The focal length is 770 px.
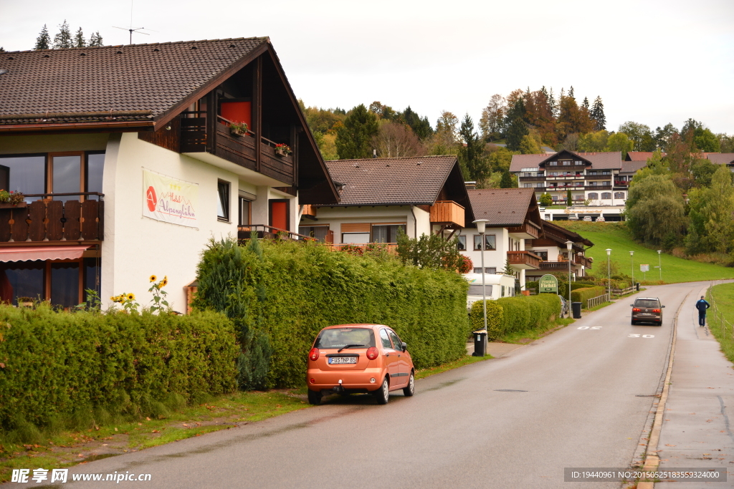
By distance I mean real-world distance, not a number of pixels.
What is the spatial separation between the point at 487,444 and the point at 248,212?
19740 mm

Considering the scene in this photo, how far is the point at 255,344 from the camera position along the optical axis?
16.2m

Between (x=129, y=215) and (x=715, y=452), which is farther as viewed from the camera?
(x=129, y=215)

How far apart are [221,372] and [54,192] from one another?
8.58 metres

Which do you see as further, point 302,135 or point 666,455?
point 302,135

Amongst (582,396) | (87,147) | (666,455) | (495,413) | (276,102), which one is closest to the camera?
(666,455)

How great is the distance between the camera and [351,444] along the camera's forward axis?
1047 cm

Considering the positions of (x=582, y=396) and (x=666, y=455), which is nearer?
(x=666, y=455)

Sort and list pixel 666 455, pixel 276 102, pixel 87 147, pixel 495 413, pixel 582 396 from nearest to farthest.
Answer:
pixel 666 455, pixel 495 413, pixel 582 396, pixel 87 147, pixel 276 102

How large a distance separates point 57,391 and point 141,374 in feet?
6.46

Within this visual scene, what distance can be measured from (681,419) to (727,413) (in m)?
1.28

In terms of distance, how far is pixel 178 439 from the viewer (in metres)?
11.1

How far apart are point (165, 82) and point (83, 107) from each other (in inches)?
101

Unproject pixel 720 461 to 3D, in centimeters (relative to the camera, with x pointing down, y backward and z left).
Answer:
(267, -948, -436)

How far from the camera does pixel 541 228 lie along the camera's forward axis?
73.2m

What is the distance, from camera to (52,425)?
10.3 meters

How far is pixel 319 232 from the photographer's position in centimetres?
4088

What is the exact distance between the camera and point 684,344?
1358 inches

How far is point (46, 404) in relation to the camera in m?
10.3

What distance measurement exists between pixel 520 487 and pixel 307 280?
10.6 m

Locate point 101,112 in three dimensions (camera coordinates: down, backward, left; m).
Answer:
(-3.27, -19.02, 6.56)

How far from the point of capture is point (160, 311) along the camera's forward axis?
13.5 m

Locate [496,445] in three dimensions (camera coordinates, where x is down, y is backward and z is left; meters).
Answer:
(2.75, -10.51, -1.77)
